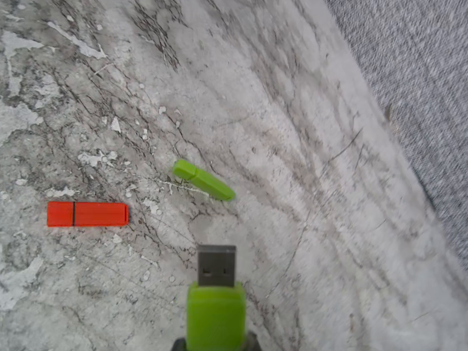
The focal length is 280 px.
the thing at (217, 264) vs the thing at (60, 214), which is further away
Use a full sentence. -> Out of the thing at (217, 264) and the thing at (60, 214), the one further from the camera is the thing at (60, 214).
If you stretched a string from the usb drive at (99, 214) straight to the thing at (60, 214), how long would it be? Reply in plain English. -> Straight-line distance, the usb drive at (99, 214) to the thing at (60, 214): 0.026 m.
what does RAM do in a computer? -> It holds the data and programs the computer is actively using so the processor can get to them quickly.
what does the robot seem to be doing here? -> It seems to be handling a small stick with a metal USB connector over a marble-look surface.
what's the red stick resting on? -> It's lying on a grey and white marble-patterned surface.
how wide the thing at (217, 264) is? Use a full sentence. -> A gripper closing on the thing at (217, 264) needs an opening of about 0.012 m.
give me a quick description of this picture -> A wrist camera view of a marble-look surface with a red stick and a slim green piece lying on it, a green USB stick at the bottom edge, and grey textured material at the upper right.
